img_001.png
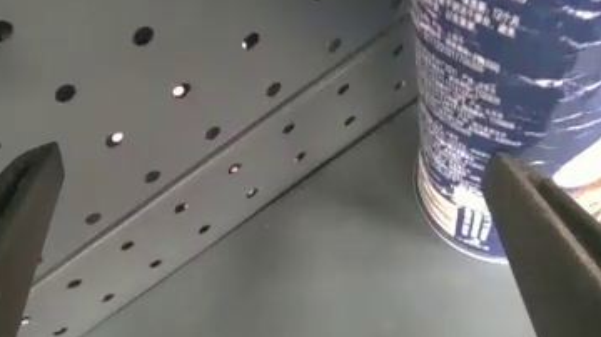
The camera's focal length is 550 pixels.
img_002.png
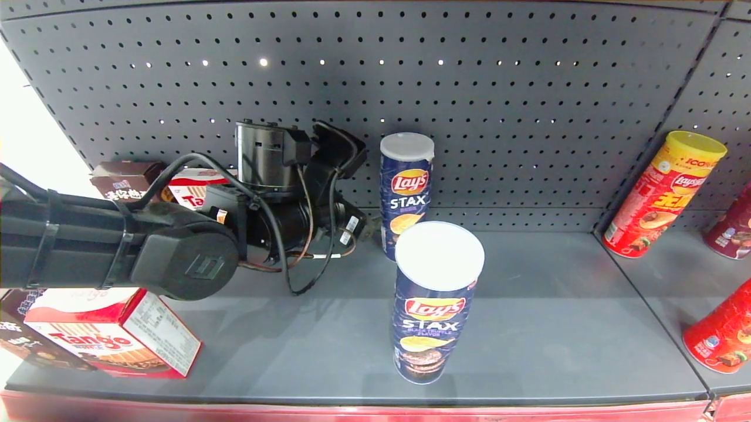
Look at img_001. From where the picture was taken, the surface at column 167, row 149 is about 0.179 m away.
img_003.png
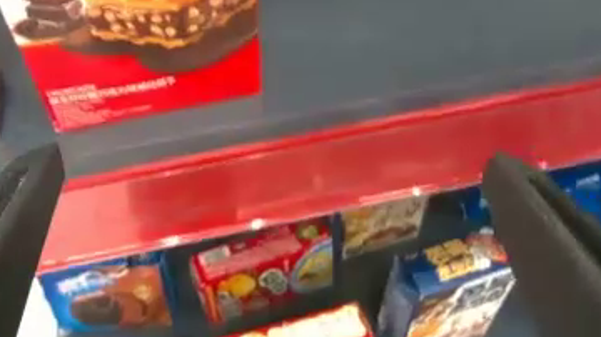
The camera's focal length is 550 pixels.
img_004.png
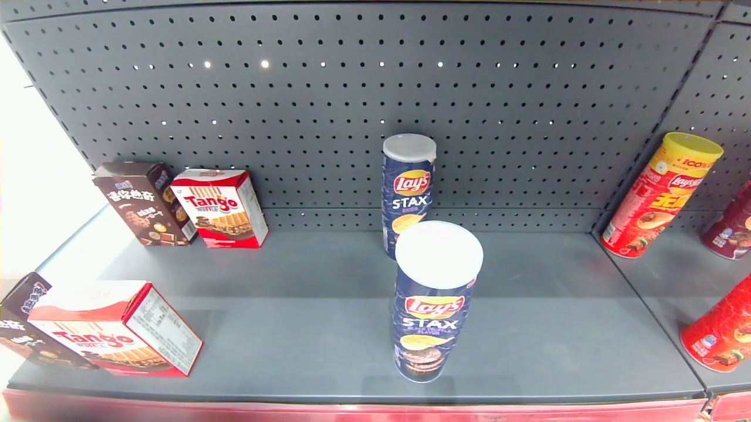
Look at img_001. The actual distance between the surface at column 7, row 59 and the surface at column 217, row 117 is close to 0.074 m.
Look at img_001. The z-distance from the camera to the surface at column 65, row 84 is 0.137 m.
